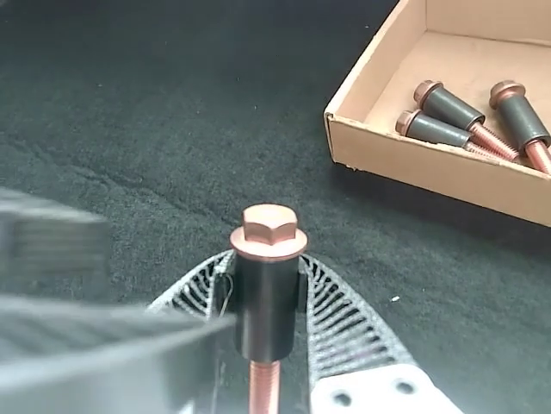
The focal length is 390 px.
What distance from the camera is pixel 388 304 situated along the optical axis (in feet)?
0.67

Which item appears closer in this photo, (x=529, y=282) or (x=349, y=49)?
(x=529, y=282)

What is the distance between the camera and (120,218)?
27.9 cm

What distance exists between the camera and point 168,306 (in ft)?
0.32

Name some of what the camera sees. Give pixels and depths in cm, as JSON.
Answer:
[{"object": "copper bolt", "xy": [269, 231], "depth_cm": 11.3}, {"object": "black sleeve", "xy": [268, 305], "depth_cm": 11.8}]

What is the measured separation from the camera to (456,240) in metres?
0.22

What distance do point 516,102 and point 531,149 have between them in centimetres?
3.5

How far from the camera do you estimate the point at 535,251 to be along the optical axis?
206 millimetres

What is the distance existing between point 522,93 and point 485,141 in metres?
0.04

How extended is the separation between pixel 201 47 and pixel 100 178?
0.17m

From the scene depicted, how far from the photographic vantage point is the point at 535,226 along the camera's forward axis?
0.21m

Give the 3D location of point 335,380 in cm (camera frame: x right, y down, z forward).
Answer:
(1.0, 3.5, 7.8)

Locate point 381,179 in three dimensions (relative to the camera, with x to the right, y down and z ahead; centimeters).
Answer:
(6.3, -1.8, 25.2)

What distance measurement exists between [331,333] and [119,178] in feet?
0.85

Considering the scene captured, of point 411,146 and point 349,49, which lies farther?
point 349,49

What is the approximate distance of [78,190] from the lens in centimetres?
30.6

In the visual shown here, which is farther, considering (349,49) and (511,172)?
(349,49)

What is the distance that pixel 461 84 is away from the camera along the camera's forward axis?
0.28m
